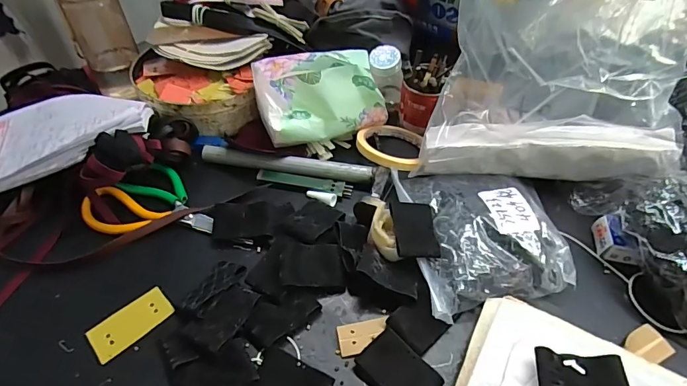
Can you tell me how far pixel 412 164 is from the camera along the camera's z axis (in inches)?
18.38

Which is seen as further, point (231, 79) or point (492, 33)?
point (231, 79)

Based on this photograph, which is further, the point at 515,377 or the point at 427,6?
the point at 427,6

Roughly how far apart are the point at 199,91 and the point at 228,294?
281 millimetres

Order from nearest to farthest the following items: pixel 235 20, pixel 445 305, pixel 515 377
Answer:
pixel 515 377
pixel 445 305
pixel 235 20

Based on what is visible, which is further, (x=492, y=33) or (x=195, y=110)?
(x=195, y=110)

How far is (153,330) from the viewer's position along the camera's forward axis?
364 mm

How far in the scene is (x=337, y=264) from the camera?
1.306 ft

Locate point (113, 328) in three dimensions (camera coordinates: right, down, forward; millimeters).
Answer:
(-202, 119, 368)

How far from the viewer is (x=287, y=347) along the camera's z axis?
1.163 feet

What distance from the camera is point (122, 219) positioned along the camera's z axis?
1.448 feet

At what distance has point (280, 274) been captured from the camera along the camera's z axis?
1.239 ft

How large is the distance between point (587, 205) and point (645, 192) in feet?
0.226

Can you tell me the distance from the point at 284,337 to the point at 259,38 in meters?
0.380

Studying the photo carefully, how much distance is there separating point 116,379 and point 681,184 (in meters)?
0.520

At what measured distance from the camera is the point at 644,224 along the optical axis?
37.2cm

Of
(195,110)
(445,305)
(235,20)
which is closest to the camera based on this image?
(445,305)

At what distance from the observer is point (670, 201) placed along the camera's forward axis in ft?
1.219

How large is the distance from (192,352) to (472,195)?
29.3 centimetres

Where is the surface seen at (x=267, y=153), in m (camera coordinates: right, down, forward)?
(-0.089, -0.047, 0.489)

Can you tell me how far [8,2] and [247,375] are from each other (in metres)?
1.252

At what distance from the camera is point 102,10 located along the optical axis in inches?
20.33

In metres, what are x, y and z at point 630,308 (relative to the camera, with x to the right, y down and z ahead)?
(0.264, 0.106, 0.385)
